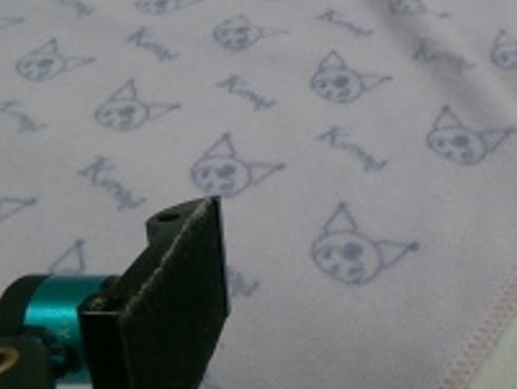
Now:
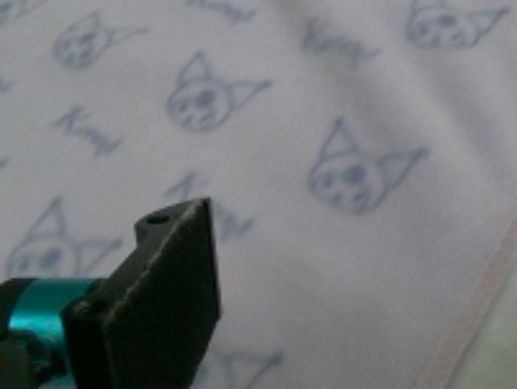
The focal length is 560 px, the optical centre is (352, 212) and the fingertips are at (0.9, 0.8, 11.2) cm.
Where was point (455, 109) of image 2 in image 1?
out of view
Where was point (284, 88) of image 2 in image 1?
[402, 82]
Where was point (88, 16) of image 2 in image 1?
[237, 16]
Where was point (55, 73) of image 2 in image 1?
[216, 50]
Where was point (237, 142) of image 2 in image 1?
[370, 114]
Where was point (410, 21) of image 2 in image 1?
[493, 51]
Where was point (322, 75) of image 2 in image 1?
[431, 77]
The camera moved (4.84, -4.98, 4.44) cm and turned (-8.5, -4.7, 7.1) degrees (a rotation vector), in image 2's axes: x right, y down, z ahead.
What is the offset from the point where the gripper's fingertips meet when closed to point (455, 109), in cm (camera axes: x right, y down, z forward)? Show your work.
In image 1: out of view, so can't triangulate
Depth by eye ≈ 14.9 cm
Right of the camera = (x − centre x) × depth ÷ focal length = (455 − 352) × 14.9 ÷ 560 = 2.7 cm
Down from the camera = (y − centre y) × depth ÷ focal length = (109 − 212) × 14.9 ÷ 560 = -2.7 cm
From the fingertips = (right, down, depth) − fingertips = (2.7, -2.7, 14.9) − (0.9, 0.8, 11.2) = (1.8, -3.5, 3.7) cm
Between the fingers? no
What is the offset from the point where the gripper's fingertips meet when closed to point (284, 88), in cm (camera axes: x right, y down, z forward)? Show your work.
In image 1: (402, 82)
Lens distortion: small
Corrected for the turn = (402, 82) rotated by (8.5, 4.7, -7.1) degrees = (429, -20)
Disparity in x = 429 − 284 = 145 px
Pixels from centre = 429 − 352 = 77 px
Depth = (focal length × move right − pixels from centre × move ahead) ÷ disparity = (560 × 4.84 − 77 × 4.44) ÷ 145 = (2710.4 − 341.88) ÷ 145 = 2368.52 ÷ 145 = 16.3 cm
Right of the camera = (x − centre x) × depth ÷ focal length = (284 − 352) × 16.3 ÷ 560 = -2.0 cm
Down from the camera = (y − centre y) × depth ÷ focal length = (88 − 212) × 16.3 ÷ 560 = -3.6 cm
From the fingertips = (right, down, depth) − fingertips = (-2.0, -3.6, 16.3) − (0.9, 0.8, 11.2) = (-2.9, -4.4, 5.1) cm
Between the fingers? no
